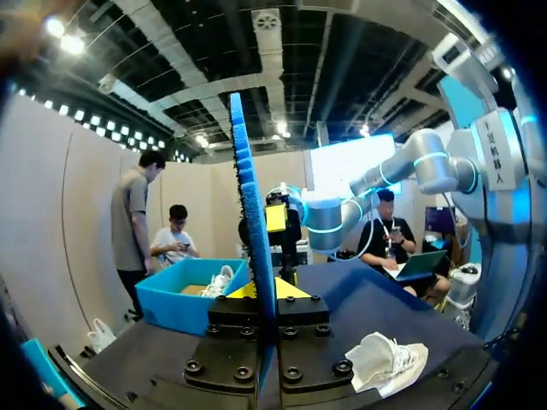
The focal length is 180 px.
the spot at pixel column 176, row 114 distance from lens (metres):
4.86
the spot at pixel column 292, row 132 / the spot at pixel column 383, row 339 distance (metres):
6.96
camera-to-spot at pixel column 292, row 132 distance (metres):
6.38
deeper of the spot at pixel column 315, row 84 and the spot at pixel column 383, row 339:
spot at pixel column 315, row 84
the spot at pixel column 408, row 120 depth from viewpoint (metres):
4.29
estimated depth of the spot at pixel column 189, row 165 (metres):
2.47
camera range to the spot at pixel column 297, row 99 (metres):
4.80
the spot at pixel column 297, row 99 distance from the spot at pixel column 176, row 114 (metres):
3.99
